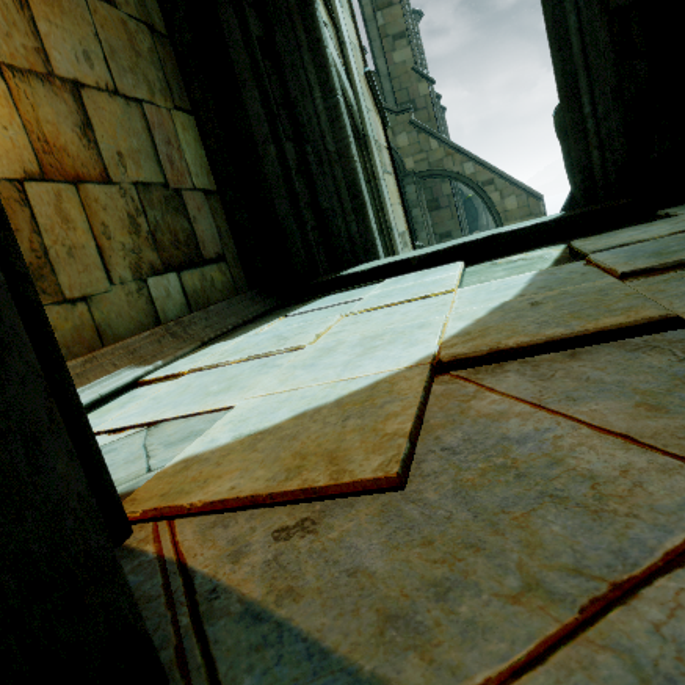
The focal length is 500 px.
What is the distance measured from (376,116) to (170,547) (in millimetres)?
11381

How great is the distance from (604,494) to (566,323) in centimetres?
99

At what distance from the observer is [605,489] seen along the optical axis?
0.87 m

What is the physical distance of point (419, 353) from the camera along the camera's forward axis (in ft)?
6.48

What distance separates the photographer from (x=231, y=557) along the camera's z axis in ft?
3.35

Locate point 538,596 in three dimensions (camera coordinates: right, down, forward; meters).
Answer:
(0.27, 0.35, 0.69)

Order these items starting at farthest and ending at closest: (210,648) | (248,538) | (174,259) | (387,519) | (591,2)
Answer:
(591,2) > (174,259) > (248,538) > (387,519) > (210,648)

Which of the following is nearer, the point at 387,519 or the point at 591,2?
the point at 387,519

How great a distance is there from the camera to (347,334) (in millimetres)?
2872

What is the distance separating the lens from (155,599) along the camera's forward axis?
96 cm

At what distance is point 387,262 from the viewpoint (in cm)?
511

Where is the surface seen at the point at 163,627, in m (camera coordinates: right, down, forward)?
(-0.30, 0.48, 0.88)

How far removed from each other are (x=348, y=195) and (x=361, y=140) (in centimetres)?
372

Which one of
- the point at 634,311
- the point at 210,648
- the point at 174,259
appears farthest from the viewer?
the point at 174,259

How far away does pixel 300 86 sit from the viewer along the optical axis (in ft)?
18.7

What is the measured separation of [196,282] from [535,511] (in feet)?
13.4

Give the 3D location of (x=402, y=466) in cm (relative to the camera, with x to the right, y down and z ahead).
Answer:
(14, 28, 113)

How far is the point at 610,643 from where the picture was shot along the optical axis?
23.3 inches

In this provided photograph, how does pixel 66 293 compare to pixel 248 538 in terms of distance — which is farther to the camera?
pixel 66 293

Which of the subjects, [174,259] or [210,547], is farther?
[174,259]

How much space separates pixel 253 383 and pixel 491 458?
1472mm

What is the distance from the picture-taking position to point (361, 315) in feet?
11.1

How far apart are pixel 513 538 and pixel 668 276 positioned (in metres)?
1.83
